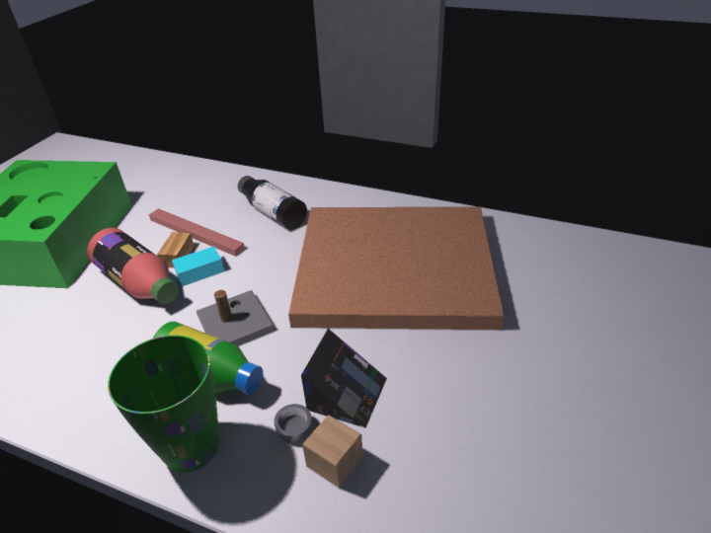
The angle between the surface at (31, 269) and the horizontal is 90°.
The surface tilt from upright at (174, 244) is 90°.
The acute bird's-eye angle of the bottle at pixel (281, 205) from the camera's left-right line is 46°.
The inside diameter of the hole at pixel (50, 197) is 3 cm.
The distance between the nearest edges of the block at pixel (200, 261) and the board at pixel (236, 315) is 6 cm.
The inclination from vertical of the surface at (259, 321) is 90°.
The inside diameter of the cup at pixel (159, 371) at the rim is 8 cm.
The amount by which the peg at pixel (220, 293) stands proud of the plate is 4 cm.
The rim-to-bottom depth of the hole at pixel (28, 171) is 1 cm.
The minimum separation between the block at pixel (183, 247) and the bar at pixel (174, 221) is 1 cm.
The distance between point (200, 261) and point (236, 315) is 11 cm.
